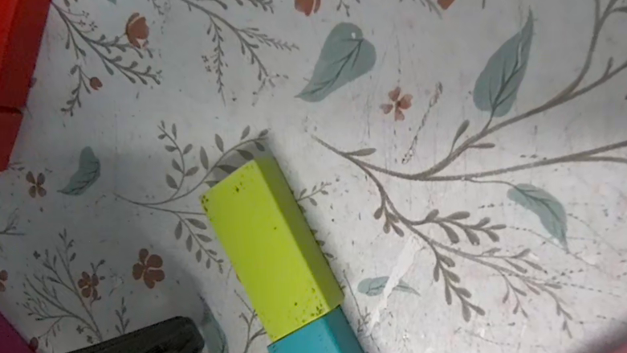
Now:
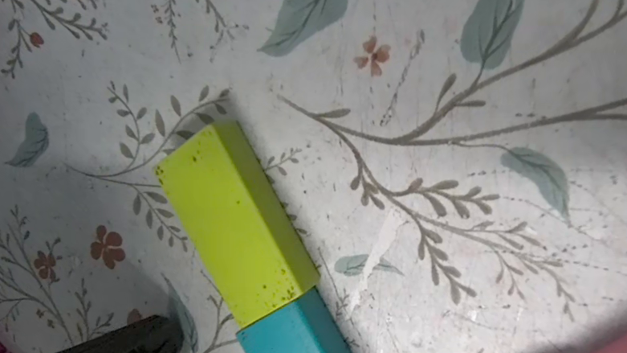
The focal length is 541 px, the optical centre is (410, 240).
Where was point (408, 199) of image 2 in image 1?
[425, 228]
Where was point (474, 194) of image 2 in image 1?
[484, 223]
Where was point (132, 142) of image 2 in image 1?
[178, 174]
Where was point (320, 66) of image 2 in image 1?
[350, 111]
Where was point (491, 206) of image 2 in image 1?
[499, 234]
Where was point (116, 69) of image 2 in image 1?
[167, 110]
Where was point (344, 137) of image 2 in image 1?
[370, 173]
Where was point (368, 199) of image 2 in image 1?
[390, 227]
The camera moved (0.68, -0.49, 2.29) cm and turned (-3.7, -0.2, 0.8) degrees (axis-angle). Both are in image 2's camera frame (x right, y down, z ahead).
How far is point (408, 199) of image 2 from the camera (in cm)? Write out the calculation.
Match in image 1: (425, 228)
Lens distortion: small
With the camera's turn undone = (425, 228) rotated by (3.7, 0.2, -0.8) degrees = (427, 193)
Disparity in x = 427 - 408 = 19 px
Pixels from centre = 427 - 410 = 17 px
Depth = (focal length · move right - pixels from centre · move ahead) / disparity = (541 · 0.68 - 17 · 2.29) / 19 = (367.88 - 38.93) / 19 = 328.95 / 19 = 17.3 cm
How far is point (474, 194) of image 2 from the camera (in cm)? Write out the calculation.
Match in image 1: (484, 223)
Lens distortion: small
With the camera's turn undone = (484, 223) rotated by (3.7, 0.2, -0.8) degrees = (486, 187)
Disparity in x = 486 - 474 = 12 px
Pixels from centre = 486 - 410 = 76 px
Depth = (focal length · move right - pixels from centre · move ahead) / disparity = (541 · 0.68 - 76 · 2.29) / 12 = (367.88 - 174.04) / 12 = 193.84 / 12 = 16.2 cm
